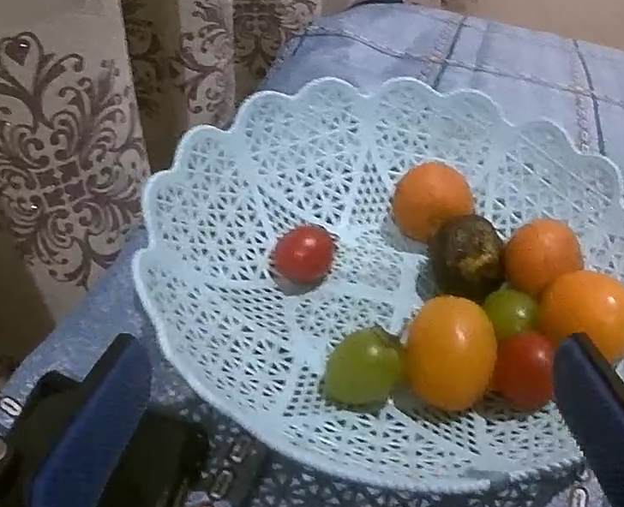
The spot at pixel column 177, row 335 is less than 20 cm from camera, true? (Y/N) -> Y
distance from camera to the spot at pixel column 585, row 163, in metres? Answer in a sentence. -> The distance from the camera to the spot at pixel column 585, row 163 is 0.230 m.
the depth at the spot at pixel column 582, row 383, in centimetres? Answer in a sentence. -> The estimated depth of the spot at pixel column 582, row 383 from the camera is 9.5 cm.
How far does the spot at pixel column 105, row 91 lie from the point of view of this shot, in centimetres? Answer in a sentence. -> The spot at pixel column 105, row 91 has a depth from the camera of 22.2 cm.
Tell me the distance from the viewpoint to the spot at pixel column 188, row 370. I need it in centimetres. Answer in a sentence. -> The spot at pixel column 188, row 370 appears at a camera distance of 14.3 cm.
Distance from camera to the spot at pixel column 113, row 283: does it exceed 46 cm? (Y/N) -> N
